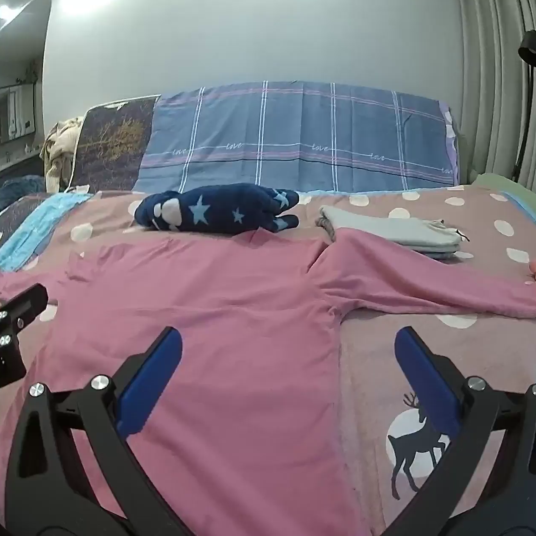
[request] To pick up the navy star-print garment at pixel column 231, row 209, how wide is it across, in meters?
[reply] 0.09m.
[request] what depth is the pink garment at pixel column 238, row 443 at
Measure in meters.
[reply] 0.17m.
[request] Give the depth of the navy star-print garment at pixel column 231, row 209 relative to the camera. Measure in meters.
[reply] 0.46m.
